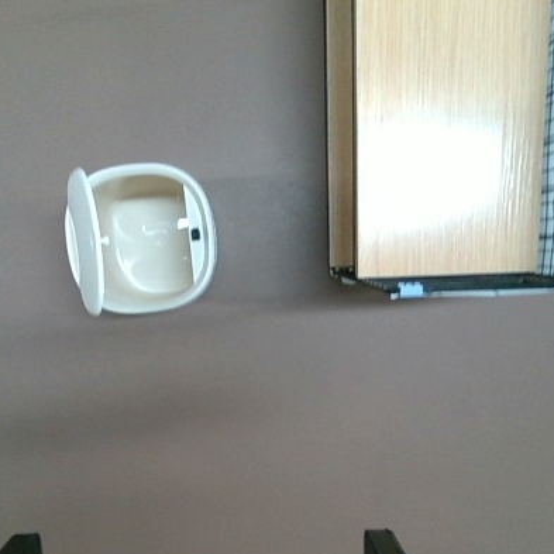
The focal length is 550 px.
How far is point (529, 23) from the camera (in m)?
0.42
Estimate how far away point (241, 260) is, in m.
0.61
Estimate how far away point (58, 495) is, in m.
0.67
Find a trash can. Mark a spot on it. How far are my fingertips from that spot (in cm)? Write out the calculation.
Where the fingertips would meet: at (209, 525), depth ≈ 15.5 cm
Trash can: at (145, 236), depth ≈ 60.1 cm
Ahead = object depth - fingertip depth = 60.1 - 15.5 = 44.6 cm
Right of the fingertips ≈ -9.8 cm
Down from the fingertips ≈ -16.7 cm
Distance = √(ahead² + right² + down²) = √(44.6² + (-9.8)² + (-16.7)²) = 48.6 cm
